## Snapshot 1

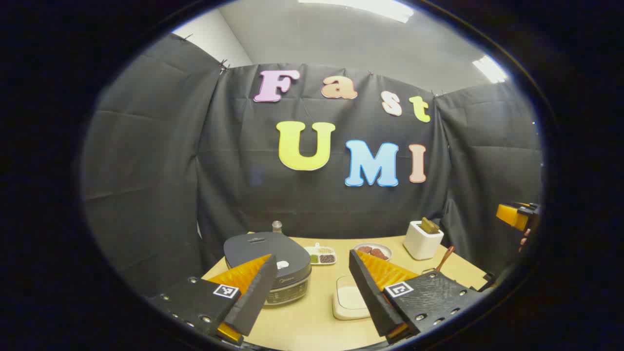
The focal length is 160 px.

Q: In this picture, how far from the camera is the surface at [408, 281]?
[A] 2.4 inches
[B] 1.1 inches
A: [A]
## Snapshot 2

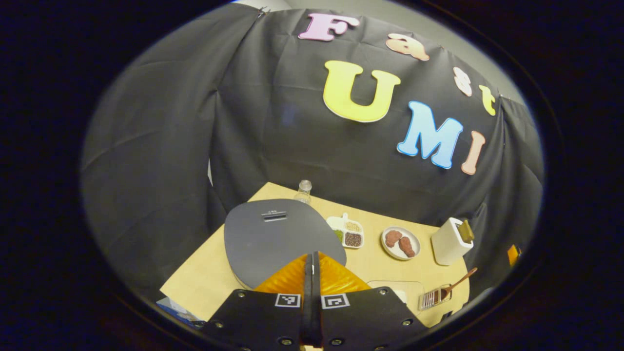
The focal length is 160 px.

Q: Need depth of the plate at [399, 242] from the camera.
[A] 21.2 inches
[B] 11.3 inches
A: [A]
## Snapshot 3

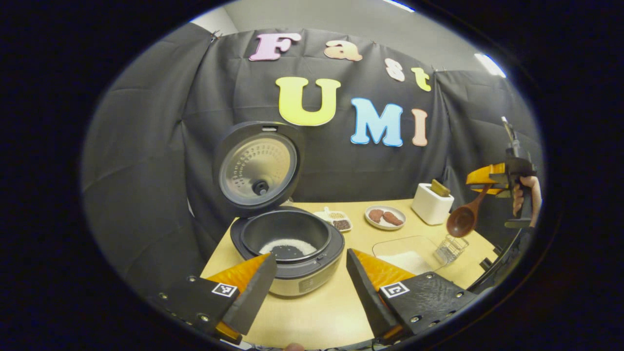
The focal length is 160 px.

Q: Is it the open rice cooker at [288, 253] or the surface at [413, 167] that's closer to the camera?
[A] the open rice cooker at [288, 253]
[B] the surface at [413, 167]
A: [A]
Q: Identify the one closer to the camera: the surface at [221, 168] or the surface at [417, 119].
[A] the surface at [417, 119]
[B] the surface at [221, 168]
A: [B]
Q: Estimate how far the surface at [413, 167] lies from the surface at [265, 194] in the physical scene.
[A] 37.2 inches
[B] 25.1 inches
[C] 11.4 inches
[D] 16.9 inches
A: [A]
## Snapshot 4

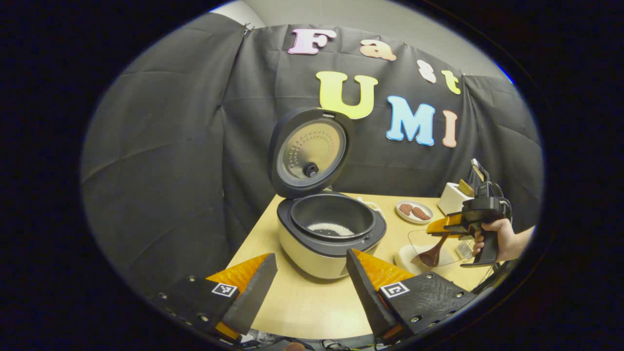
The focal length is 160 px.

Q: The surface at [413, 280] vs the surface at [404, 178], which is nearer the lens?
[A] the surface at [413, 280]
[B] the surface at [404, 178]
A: [A]
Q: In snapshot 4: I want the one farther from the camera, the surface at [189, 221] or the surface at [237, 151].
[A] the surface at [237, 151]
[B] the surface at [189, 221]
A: [A]
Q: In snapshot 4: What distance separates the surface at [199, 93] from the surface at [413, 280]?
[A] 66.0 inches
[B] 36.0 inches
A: [B]
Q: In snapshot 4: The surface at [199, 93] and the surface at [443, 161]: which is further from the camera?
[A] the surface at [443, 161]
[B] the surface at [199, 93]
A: [A]
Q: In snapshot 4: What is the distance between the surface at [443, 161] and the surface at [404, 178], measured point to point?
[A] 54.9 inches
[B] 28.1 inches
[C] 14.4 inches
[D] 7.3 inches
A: [C]
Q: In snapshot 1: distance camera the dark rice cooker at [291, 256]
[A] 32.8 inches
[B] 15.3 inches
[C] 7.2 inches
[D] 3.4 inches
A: [B]
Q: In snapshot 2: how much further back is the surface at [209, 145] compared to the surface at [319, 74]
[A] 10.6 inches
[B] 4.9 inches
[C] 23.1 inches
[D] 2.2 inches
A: [B]
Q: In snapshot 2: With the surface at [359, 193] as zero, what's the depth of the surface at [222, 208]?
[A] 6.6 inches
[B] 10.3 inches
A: [A]
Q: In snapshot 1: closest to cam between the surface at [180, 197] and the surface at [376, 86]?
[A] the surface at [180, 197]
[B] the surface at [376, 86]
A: [A]
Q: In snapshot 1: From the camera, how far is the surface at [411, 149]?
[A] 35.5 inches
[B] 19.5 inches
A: [A]
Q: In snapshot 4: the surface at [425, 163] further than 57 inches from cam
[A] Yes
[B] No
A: [B]
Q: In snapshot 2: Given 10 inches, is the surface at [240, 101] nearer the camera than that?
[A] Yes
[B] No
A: [B]
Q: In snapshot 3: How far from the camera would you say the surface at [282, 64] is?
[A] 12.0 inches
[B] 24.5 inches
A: [B]
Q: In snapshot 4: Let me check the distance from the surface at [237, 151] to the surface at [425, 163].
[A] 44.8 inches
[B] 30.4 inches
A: [A]
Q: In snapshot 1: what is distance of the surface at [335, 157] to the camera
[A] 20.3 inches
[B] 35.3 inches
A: [B]
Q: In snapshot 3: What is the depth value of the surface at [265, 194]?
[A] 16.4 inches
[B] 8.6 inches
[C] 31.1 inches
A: [A]
